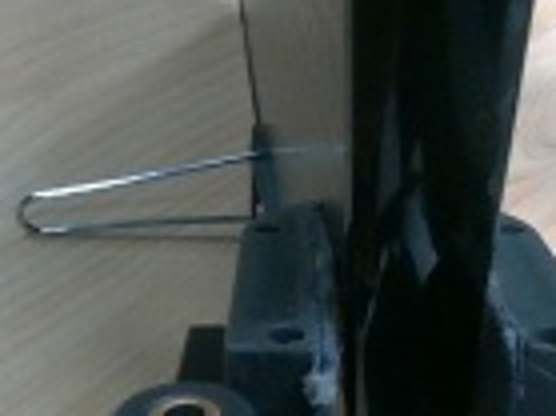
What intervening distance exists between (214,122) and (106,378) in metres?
0.122

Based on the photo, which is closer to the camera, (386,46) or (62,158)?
(386,46)

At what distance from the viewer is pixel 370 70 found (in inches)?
2.77

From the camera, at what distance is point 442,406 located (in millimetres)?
88

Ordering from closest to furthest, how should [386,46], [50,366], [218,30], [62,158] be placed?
[386,46], [50,366], [62,158], [218,30]

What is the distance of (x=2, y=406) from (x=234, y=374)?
0.474ft

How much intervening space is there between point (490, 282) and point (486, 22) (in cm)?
3.1

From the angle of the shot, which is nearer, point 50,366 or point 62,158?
point 50,366

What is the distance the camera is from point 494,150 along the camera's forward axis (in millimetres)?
74

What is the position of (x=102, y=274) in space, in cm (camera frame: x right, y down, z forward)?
(-5.0, 1.9, 24.7)

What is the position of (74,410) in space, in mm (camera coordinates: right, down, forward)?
(-50, 49, 211)

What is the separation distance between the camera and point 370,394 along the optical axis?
0.086 m

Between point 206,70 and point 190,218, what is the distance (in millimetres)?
86

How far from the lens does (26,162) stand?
27.4 cm

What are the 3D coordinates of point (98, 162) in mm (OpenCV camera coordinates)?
(-58, -15, 283)

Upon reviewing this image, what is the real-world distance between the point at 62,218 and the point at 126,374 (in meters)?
0.059

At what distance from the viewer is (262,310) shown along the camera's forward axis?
0.086 meters

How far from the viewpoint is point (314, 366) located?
0.079m

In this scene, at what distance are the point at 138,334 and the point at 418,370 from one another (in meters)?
0.158

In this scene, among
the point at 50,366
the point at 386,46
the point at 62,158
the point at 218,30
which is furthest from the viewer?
the point at 218,30

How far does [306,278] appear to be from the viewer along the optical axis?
3.66 inches

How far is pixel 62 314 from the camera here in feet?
0.763
